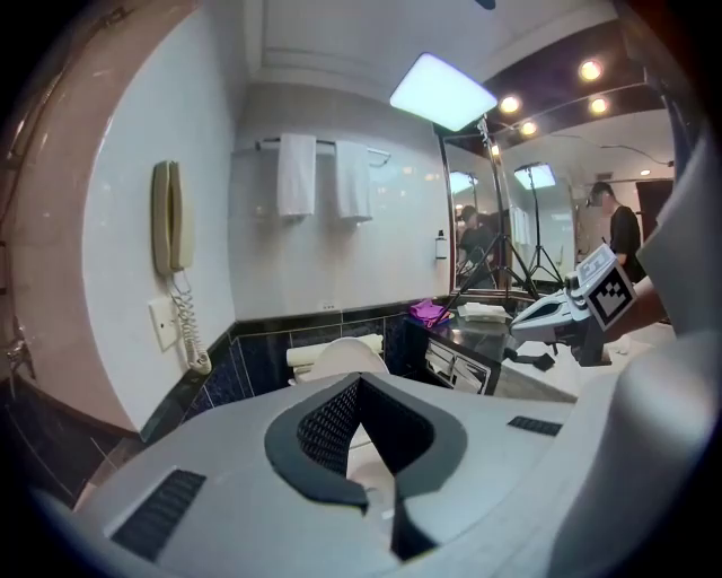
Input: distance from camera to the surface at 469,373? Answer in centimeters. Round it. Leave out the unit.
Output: 52
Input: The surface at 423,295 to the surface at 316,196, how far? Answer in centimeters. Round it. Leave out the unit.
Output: 75
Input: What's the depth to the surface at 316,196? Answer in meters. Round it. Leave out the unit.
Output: 0.67
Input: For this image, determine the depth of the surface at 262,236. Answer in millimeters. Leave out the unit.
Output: 621
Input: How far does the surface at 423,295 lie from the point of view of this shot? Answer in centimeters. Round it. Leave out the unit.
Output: 93
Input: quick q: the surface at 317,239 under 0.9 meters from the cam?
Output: Yes.
